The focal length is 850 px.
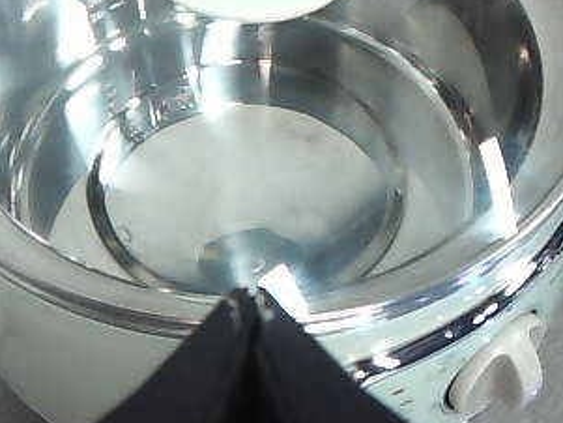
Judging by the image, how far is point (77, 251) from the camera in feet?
1.133

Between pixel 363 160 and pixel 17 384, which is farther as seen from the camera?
pixel 363 160

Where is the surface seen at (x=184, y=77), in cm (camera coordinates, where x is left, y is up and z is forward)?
(4.5, 6.2, 39.1)

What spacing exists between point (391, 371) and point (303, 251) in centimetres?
13.2

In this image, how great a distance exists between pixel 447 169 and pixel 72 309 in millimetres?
191

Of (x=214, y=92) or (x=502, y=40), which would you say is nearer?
(x=502, y=40)

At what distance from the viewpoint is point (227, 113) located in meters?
0.394

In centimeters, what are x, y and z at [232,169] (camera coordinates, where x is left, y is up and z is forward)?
(2.2, 1.9, 38.2)

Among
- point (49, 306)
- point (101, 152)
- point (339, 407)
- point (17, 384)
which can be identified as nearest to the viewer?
point (339, 407)

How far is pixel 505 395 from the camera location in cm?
27.9

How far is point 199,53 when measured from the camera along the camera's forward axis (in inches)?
15.30

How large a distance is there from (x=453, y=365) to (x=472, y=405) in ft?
0.097

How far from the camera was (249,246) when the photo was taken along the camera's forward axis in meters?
0.363

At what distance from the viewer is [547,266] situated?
0.247m

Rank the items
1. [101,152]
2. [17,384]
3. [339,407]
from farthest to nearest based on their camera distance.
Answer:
[101,152] > [17,384] > [339,407]

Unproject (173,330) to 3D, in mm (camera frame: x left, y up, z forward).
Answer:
(28, -31, 224)

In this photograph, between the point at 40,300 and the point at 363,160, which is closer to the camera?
the point at 40,300

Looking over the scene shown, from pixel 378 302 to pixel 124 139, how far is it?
0.193 m

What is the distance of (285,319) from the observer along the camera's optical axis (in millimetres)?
118

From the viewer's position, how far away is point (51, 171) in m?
0.347

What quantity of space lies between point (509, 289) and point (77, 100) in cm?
20.3

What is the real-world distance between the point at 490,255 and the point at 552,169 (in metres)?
0.039

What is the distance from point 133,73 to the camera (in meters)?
0.378
